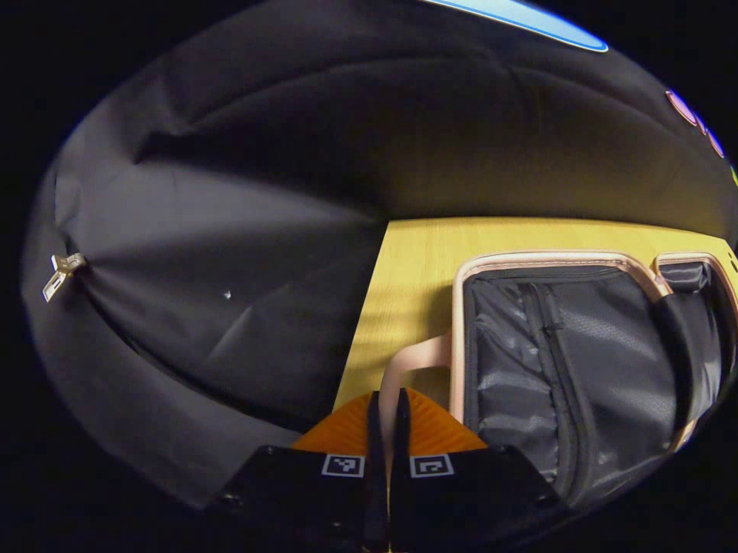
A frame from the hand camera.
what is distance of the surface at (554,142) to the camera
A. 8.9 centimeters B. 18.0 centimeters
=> B
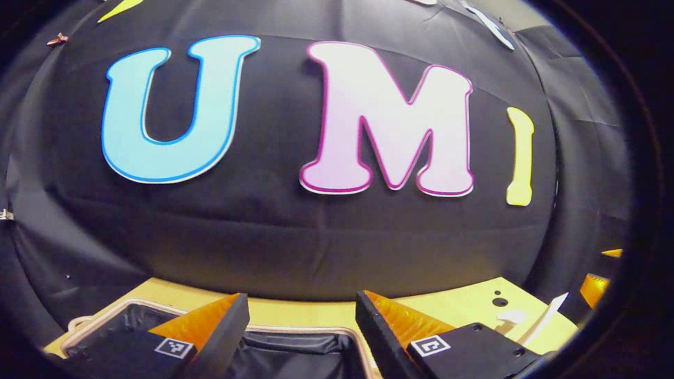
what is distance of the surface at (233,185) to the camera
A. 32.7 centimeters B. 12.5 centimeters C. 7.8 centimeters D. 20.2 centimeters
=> A
